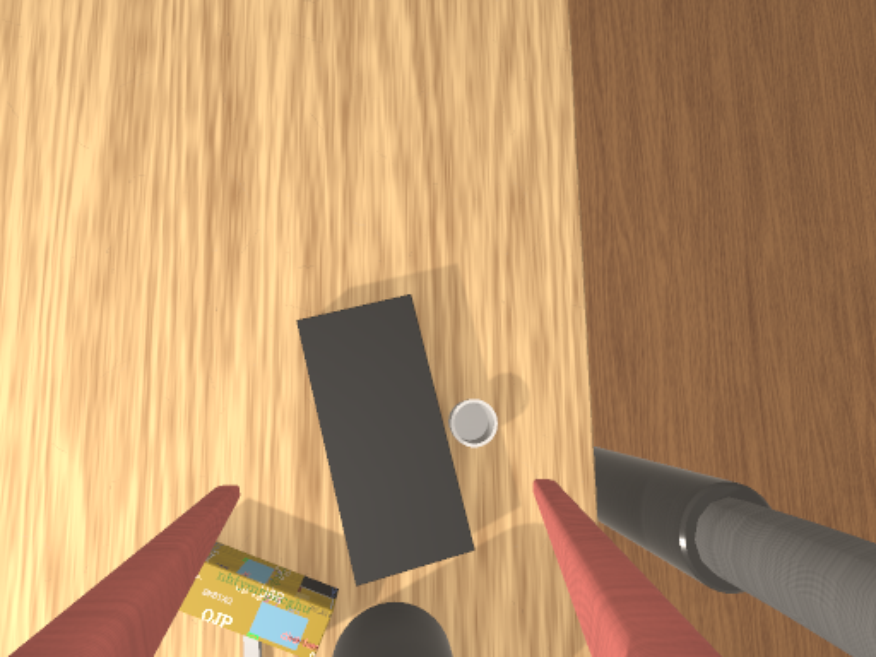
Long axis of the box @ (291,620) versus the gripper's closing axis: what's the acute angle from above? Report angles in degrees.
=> ~23 degrees
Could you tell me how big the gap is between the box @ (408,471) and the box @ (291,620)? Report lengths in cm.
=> ~2.1 centimeters
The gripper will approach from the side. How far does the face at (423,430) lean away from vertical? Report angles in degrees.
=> ~90 degrees
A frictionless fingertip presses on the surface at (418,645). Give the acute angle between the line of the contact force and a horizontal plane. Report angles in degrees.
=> ~1 degree
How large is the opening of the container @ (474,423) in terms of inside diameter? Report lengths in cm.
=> ~3.2 centimeters
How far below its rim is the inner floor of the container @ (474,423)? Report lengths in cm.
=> ~2.1 centimeters
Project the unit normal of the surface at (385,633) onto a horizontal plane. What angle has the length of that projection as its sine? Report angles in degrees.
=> ~89 degrees
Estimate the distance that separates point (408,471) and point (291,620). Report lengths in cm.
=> ~13.0 centimeters
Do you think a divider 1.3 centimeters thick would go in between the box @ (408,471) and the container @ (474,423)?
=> no
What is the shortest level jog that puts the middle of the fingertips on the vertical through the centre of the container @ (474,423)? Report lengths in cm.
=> ~6.9 centimeters
